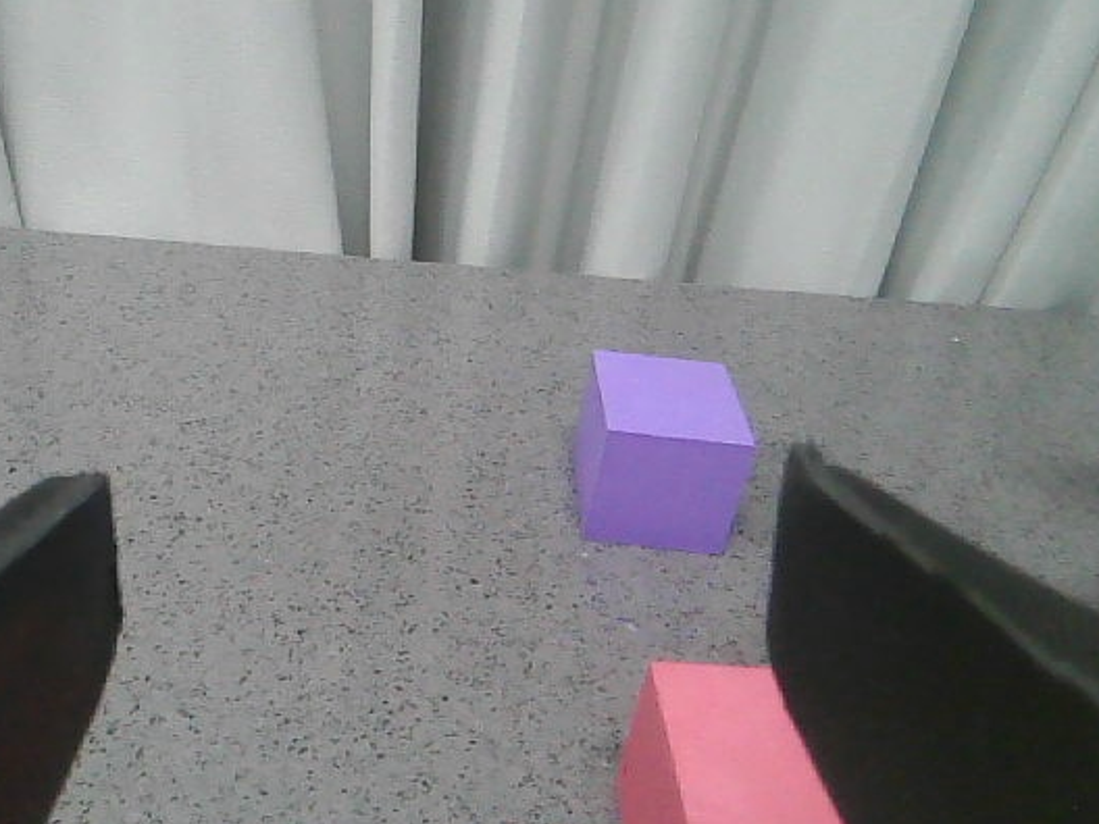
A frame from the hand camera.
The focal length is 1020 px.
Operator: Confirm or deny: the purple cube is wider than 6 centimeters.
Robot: yes
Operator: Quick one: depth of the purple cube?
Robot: 41.7 centimeters
